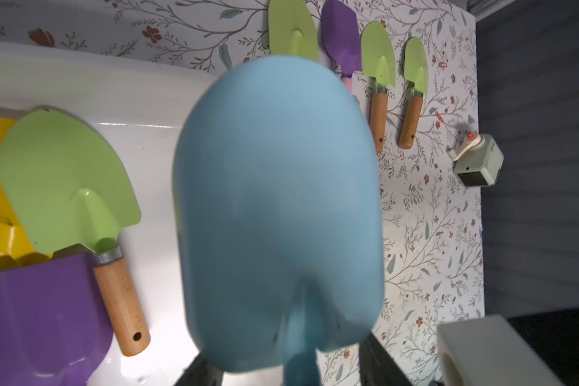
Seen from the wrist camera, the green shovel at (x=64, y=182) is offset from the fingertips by 0.163 metres left.
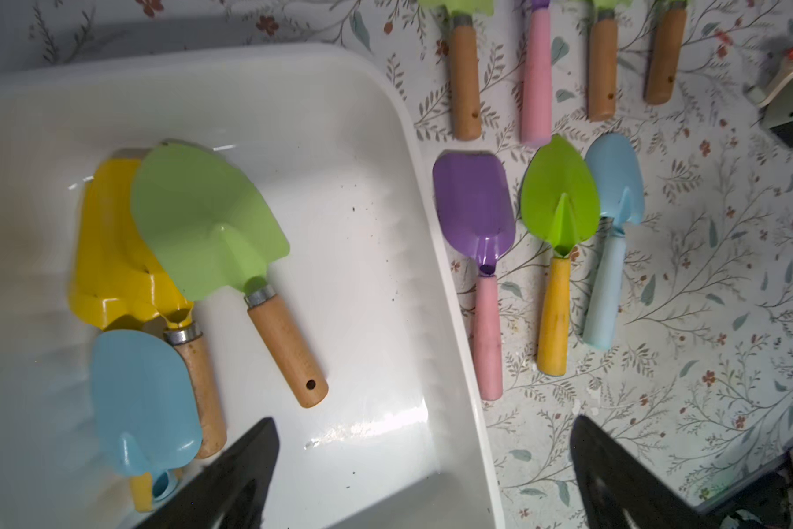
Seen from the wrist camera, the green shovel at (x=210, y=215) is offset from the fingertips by 0.137 metres left.
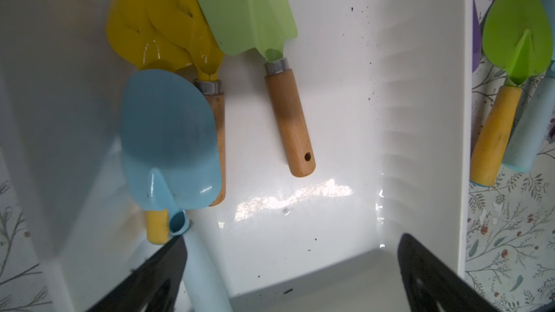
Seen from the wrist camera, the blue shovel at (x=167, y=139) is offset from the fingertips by 0.076 metres left.
